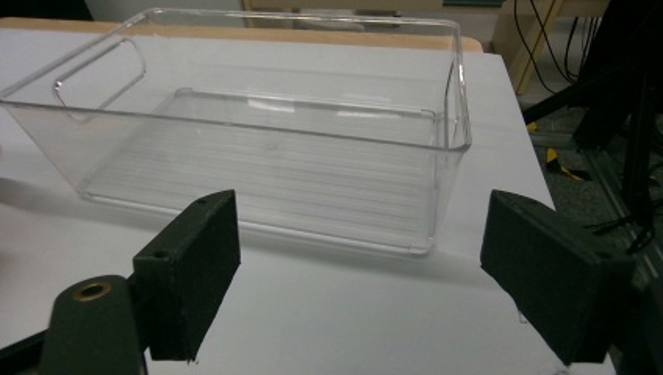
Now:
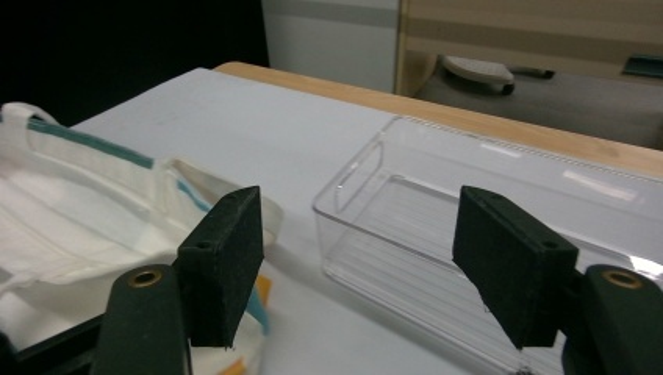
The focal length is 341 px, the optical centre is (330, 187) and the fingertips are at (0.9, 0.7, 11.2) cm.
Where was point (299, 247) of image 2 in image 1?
[51, 179]
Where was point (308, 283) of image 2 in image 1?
[58, 212]
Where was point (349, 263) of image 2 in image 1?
[121, 181]
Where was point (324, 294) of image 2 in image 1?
[79, 218]
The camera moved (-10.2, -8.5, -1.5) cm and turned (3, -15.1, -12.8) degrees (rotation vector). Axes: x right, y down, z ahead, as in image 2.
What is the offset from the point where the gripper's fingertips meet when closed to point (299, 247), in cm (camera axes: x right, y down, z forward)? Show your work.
In image 1: (51, 179)
Lens distortion: small
With the camera's turn undone = (51, 179) rotated by (-3, 15.1, 12.8) degrees = (182, 154)
Shift in x = 182 - 299 = -117 px
Pixels from centre = 182 - 330 = -148 px
Depth = (focal length · move right - pixels from centre · move ahead) / shift = (341 · (-10.2) - (-148) · (-1.5)) / (-117) = (-3478.2 - 222) / (-117) = -3700.2 / (-117) = 31.6 cm
Right of the camera = (x - centre x) · depth / focal length = (299 - 330) · 31.6 / 341 = -2.9 cm
Down from the camera = (y - centre y) · depth / focal length = (247 - 187) · 31.6 / 341 = 5.6 cm
Offset = (right, down, depth) - fingertips = (-2.9, 5.6, 31.6) - (0.9, 0.7, 11.2) = (-3.8, 4.9, 20.4) cm
Between the fingers? no
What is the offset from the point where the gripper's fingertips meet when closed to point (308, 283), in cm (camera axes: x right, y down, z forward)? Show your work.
In image 1: (58, 212)
Lens distortion: small
With the camera's turn undone = (58, 212) rotated by (-3, 15.1, 12.8) degrees = (180, 182)
Shift in x = 180 - 308 = -128 px
Pixels from centre = 180 - 330 = -150 px
Depth = (focal length · move right - pixels from centre · move ahead) / shift = (341 · (-10.2) - (-150) · (-1.5)) / (-128) = (-3478.2 - 225) / (-128) = -3703.2 / (-128) = 28.9 cm
Right of the camera = (x - centre x) · depth / focal length = (308 - 330) · 28.9 / 341 = -1.9 cm
Down from the camera = (y - centre y) · depth / focal length = (283 - 187) · 28.9 / 341 = 8.1 cm
Offset = (right, down, depth) - fingertips = (-1.9, 8.1, 28.9) - (0.9, 0.7, 11.2) = (-2.8, 7.4, 17.7) cm
Between the fingers? no
